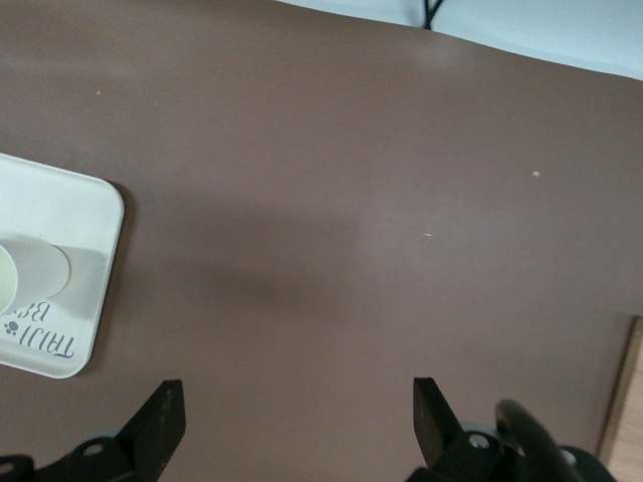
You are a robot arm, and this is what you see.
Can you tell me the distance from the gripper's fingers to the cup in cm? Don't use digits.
Thirty-three centimetres
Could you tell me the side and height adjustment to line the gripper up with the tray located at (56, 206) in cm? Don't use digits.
Left: twenty-eight centimetres, then up: seven centimetres
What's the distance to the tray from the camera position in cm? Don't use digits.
Forty-two centimetres
